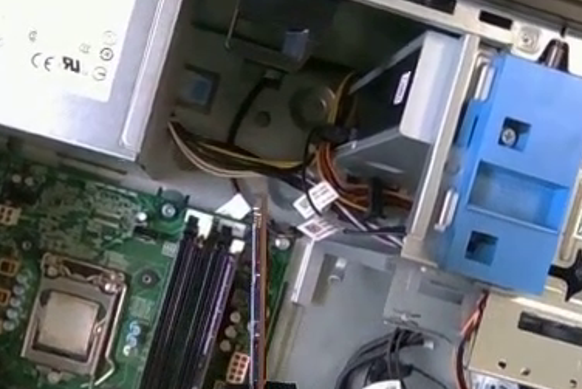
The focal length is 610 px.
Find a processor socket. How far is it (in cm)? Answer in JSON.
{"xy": [81, 295], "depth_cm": 36.8}
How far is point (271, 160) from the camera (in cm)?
37.7
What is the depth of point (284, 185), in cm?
38.5
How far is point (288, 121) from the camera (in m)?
0.383
